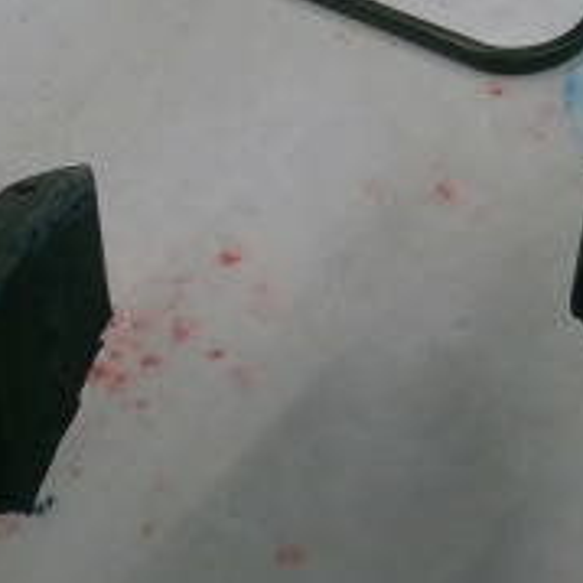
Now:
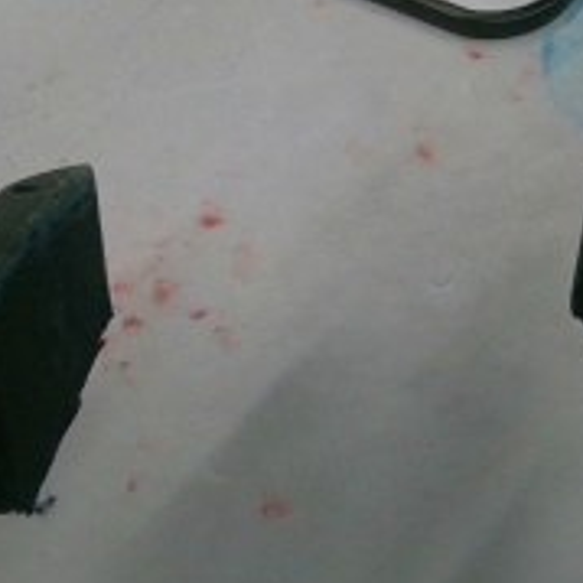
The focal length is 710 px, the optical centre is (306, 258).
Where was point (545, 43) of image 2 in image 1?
[567, 80]
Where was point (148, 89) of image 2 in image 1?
[168, 122]
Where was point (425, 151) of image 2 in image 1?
[444, 190]
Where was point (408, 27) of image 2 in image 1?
[429, 62]
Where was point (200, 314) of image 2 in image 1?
[218, 354]
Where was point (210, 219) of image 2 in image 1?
[228, 257]
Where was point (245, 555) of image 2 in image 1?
out of view
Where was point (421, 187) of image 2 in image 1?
[441, 227]
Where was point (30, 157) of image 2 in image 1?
hidden
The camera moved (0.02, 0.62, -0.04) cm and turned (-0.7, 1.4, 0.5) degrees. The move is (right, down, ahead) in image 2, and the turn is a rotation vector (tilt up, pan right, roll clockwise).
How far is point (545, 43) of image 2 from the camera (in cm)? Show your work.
Match in image 1: (567, 80)
Lens distortion: small
Without the rotation = (567, 80) rotated by (0.7, -1.4, -0.5) degrees = (547, 70)
Disparity in y = 70 − 43 = 27 px
Pixels from centre = 70 − 258 = -188 px
Depth = (focal length × move down − pixels from centre × move ahead) / disparity = (710 × 0.62 − (-188) × (-0.04)) / 27 = (440.2 − 7.52) / 27 = 432.68 / 27 = 16.0 cm
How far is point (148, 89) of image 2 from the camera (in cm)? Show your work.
Match in image 1: (168, 122)
Lens distortion: small
Without the rotation = (168, 122) rotated by (0.7, -1.4, -0.5) degrees = (148, 114)
Disparity in y = 114 − 89 = 25 px
Pixels from centre = 114 − 258 = -144 px
Depth = (focal length × move down − pixels from centre × move ahead) / disparity = (710 × 0.62 − (-144) × (-0.04)) / 25 = (440.2 − 5.76) / 25 = 434.44 / 25 = 17.4 cm
